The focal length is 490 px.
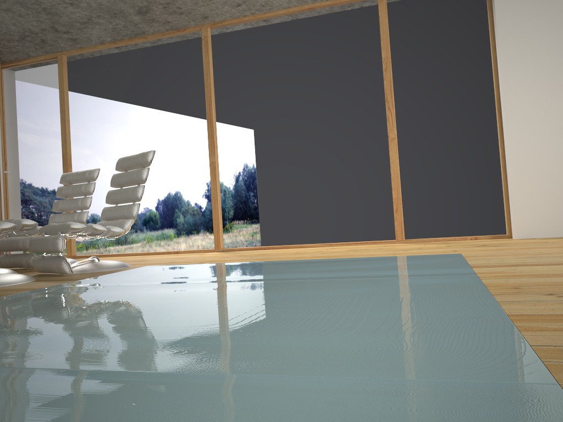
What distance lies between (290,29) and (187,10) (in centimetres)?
104

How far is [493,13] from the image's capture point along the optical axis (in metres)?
4.38

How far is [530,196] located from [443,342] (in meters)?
3.50

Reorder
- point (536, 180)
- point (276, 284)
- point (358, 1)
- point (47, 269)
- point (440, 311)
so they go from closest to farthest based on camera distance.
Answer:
point (440, 311)
point (276, 284)
point (47, 269)
point (536, 180)
point (358, 1)

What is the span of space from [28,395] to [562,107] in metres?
4.44

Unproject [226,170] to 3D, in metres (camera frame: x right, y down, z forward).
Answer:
(-0.58, -0.27, 5.17)

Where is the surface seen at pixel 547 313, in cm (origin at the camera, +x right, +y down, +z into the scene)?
(77, 34, 141)

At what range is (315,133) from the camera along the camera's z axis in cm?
490

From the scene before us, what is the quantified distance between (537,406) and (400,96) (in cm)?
417

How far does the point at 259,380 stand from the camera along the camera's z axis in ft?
3.25

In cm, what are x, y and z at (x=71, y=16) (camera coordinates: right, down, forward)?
(-209, -179, 484)

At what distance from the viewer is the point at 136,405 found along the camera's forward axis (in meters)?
0.90

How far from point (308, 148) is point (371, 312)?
3444mm

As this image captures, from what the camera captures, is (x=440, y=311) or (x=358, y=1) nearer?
(x=440, y=311)

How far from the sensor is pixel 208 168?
523cm

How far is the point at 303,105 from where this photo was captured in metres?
4.94

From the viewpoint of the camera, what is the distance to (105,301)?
2204 millimetres

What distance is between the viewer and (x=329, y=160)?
4.85 m

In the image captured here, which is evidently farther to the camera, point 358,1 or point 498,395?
point 358,1

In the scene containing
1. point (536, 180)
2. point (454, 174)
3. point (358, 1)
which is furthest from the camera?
point (358, 1)

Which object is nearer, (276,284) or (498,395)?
(498,395)

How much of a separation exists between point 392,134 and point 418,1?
1282 millimetres

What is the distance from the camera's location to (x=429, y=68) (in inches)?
181
